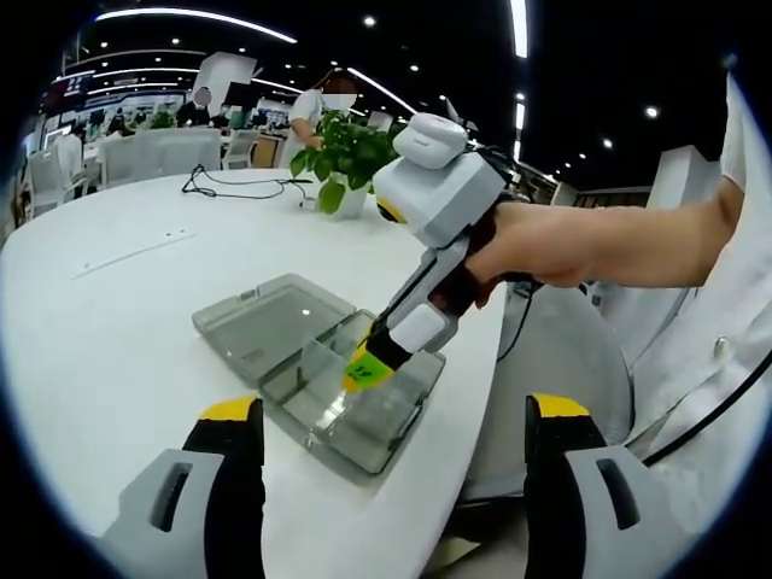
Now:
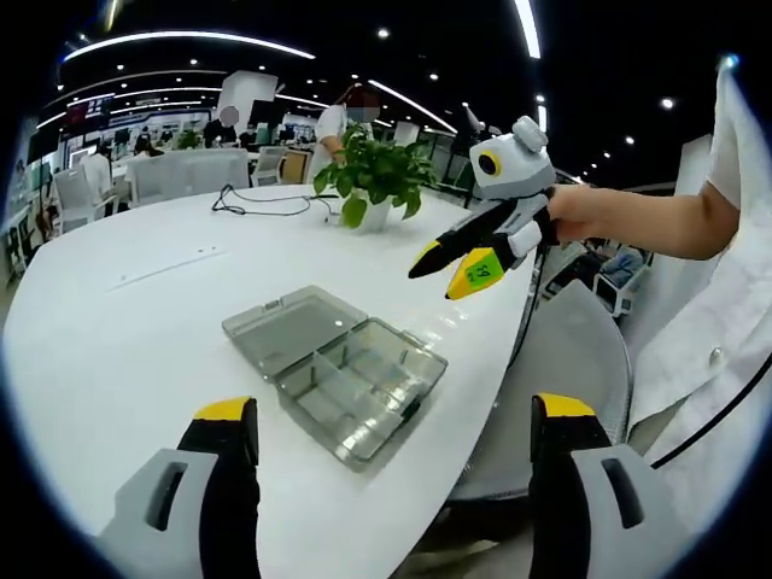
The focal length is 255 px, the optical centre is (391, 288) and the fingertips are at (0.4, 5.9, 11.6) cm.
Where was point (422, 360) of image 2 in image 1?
[419, 356]
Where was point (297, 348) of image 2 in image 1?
[279, 344]
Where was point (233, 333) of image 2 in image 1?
[204, 328]
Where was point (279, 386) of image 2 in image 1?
[262, 390]
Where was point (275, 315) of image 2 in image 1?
[251, 306]
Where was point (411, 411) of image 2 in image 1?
[417, 416]
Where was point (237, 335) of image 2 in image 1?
[208, 331]
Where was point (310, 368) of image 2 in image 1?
[296, 368]
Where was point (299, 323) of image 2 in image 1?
[278, 316]
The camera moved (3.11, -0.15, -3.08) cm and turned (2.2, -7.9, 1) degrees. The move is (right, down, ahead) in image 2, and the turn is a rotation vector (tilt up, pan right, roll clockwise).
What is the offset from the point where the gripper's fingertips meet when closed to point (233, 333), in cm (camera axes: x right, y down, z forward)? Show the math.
In image 1: (204, 328)
Lens distortion: too large to triangulate
Estimated depth: about 25.6 cm
Right of the camera: about -18.7 cm
Down from the camera: about 5.3 cm
Offset = (right, down, depth) - fingertips = (-18.7, 5.3, 25.6) - (0.4, 5.9, 11.6) = (-19.1, -0.6, 14.0) cm
Between the fingers? no
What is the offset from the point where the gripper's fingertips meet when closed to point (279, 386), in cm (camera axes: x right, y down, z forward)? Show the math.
In image 1: (262, 390)
Lens distortion: large, but it has little effect on this depth
Corrected for the turn = (262, 390) rotated by (-2.2, 7.9, -1) degrees = (304, 397)
Parallax in x = 304 - 279 = 25 px
Pixels from centre = 304 - 391 = -87 px
Depth = (focal length * move right - pixels from centre * move ahead) / parallax = (255 * 3.11 - (-87) * (-3.08)) / 25 = (793.05 - 267.96) / 25 = 525.09 / 25 = 21.0 cm
Right of the camera: about -10.5 cm
Down from the camera: about 9.2 cm
Offset = (right, down, depth) - fingertips = (-10.5, 9.2, 21.0) - (0.4, 5.9, 11.6) = (-10.9, 3.3, 9.4) cm
Between the fingers? no
